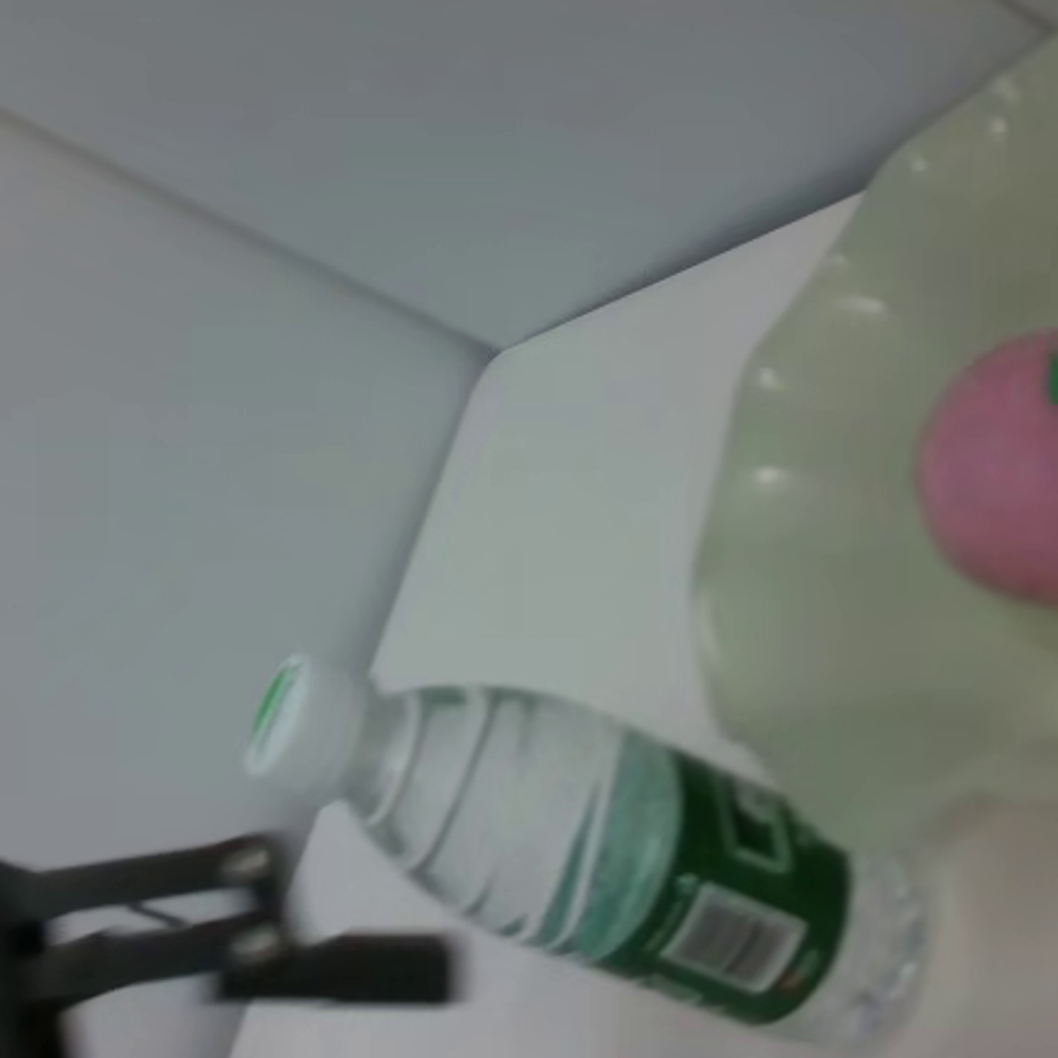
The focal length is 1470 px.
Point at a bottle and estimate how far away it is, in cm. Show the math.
Pixel: (583, 839)
Opposite edges: (262, 709), (918, 972)
Size in pixels = √((918 - 262)² + (972 - 709)²) = 707 px
Real size ≈ 17.9 cm
Distance from the camera = focal length × real size / size in pixels = 1470 × 17.9 / 707 = 37.2 cm
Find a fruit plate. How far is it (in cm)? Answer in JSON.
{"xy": [898, 691], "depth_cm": 39.5}
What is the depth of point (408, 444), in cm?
83.9
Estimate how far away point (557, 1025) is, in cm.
51.4
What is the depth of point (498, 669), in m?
0.668
